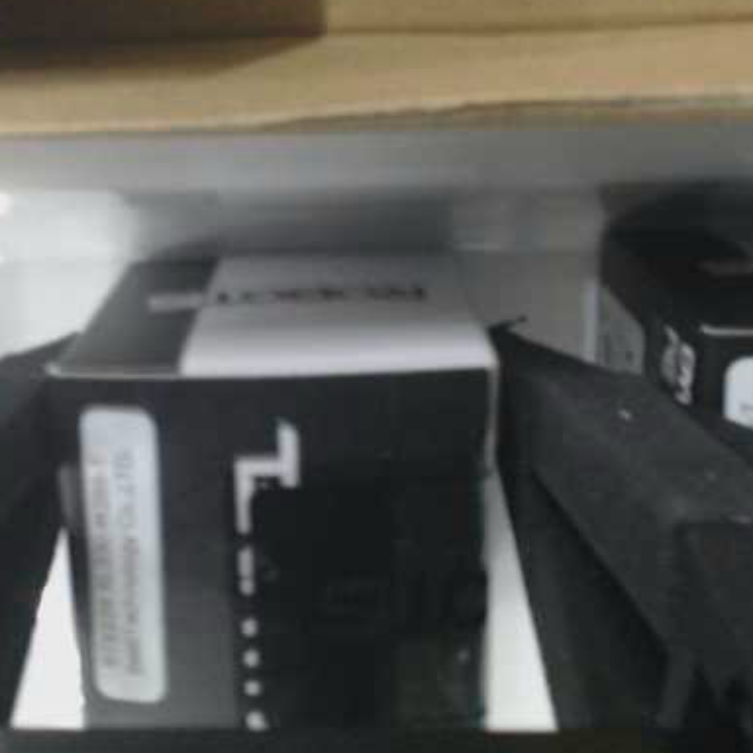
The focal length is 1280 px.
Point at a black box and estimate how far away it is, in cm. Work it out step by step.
Pixel: (271, 418)
Endpoints: (63, 493), (477, 493)
Size in the image = 477 - 63 = 414 px
Physical size ~ 4.4 cm
Depth = focal length * physical size / size in the image = 1280 * 4.4 / 414 = 13.6 cm
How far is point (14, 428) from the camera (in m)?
0.12
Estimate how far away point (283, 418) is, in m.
0.13
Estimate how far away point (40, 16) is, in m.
0.18
